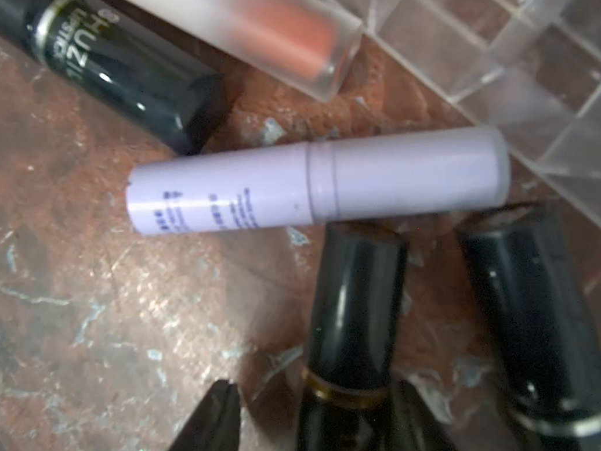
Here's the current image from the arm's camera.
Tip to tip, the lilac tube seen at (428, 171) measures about 0.082 m.
